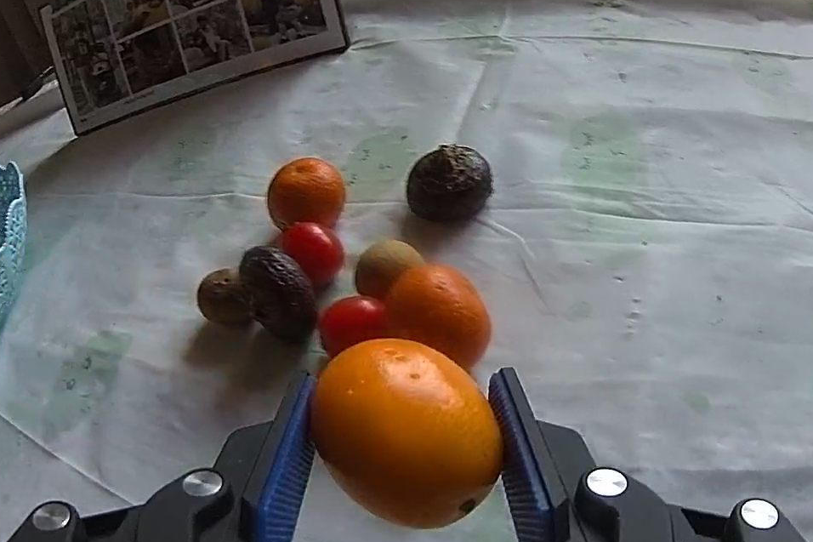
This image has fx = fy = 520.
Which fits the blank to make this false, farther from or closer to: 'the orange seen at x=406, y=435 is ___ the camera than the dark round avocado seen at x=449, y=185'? farther from
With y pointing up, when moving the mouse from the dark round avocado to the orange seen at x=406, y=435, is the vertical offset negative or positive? negative
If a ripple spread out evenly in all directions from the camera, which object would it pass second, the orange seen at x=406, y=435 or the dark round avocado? the dark round avocado
